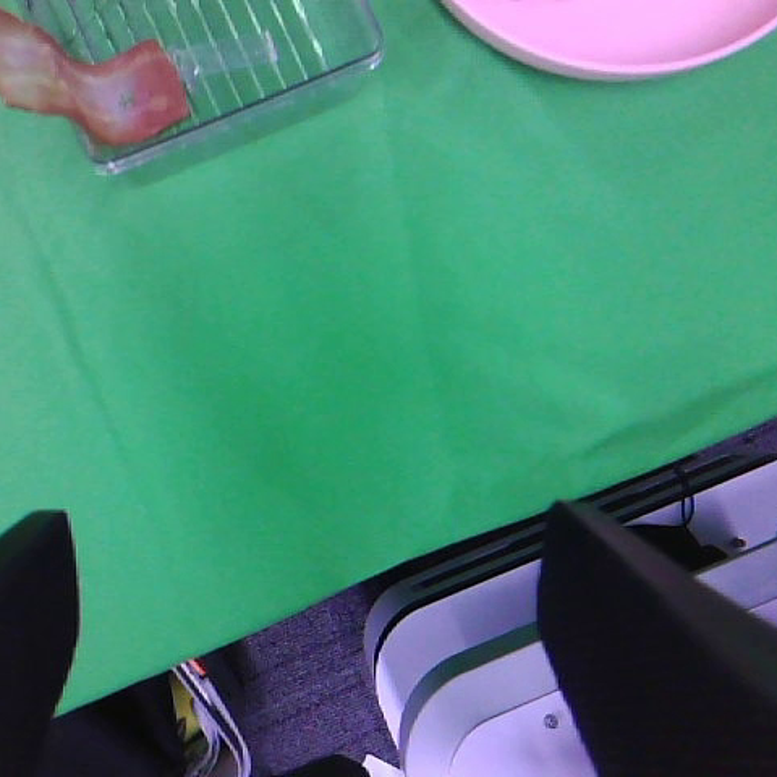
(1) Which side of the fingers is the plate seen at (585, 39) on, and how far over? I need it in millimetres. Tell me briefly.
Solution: From here, 132 millimetres to the right.
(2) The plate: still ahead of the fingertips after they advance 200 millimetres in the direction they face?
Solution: Yes
